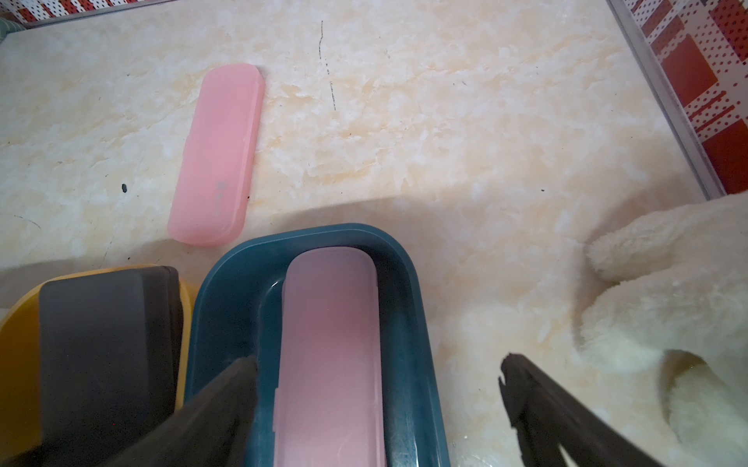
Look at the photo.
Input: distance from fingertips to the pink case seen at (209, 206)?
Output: Approximately 27.2 cm.
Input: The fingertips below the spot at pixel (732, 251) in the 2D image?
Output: Yes.
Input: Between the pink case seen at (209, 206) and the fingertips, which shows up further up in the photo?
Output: The pink case seen at (209, 206).
